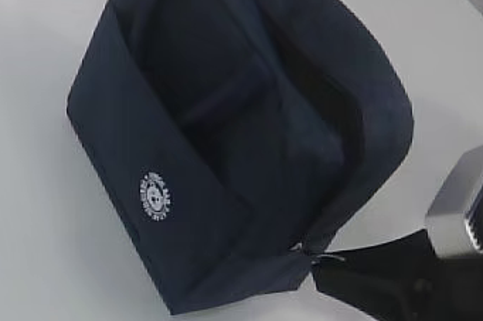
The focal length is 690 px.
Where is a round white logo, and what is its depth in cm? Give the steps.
Location: (156, 194)
Opposite edges: (147, 173), (162, 219)
Apparent span = sqrt((162 - 147)^2 + (219 - 173)^2) = 48 px
Real span: about 3.4 cm
Depth = focal length * real span / apparent span = 690 * 3.4 / 48 = 48.9 cm
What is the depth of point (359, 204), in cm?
43.8
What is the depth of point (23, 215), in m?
0.520
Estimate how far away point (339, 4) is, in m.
0.442
